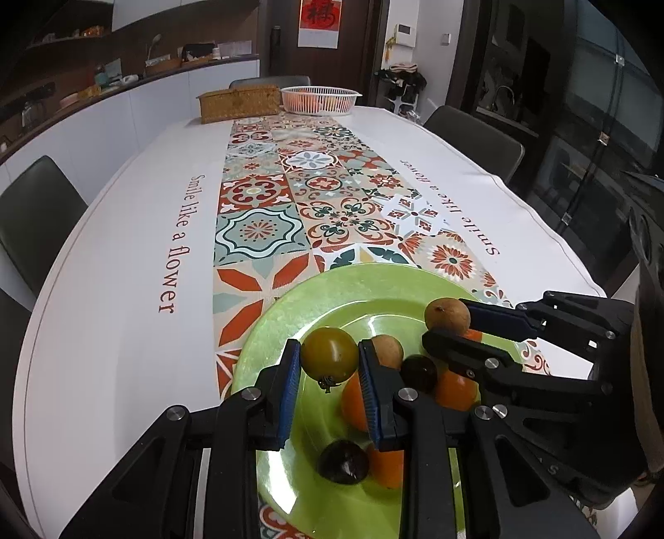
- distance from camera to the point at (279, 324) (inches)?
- 6.9 in.
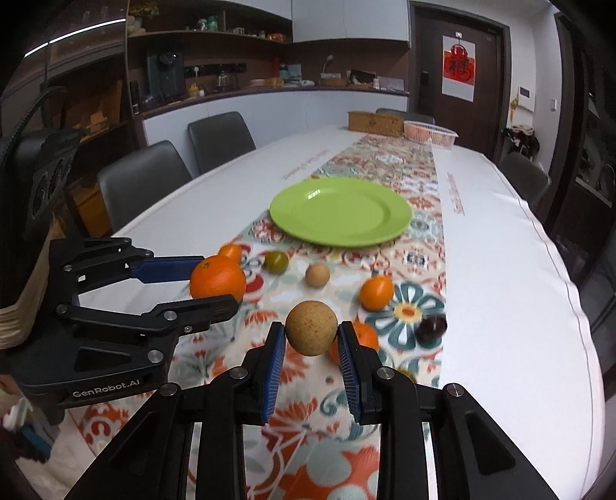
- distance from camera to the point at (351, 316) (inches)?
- 9.0 in.
